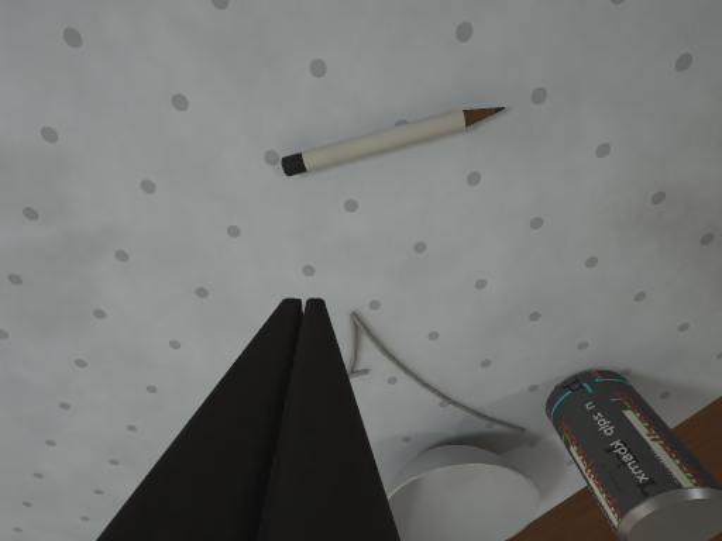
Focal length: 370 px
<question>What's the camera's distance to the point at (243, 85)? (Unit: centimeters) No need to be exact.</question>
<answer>21cm.</answer>
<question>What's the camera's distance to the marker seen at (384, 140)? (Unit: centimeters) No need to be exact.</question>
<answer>21cm.</answer>
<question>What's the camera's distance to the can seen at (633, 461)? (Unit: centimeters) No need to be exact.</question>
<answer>25cm.</answer>
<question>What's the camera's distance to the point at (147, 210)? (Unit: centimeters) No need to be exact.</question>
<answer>24cm.</answer>
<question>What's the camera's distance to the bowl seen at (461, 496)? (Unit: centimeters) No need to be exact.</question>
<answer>39cm.</answer>
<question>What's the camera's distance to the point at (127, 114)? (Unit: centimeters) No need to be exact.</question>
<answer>21cm.</answer>
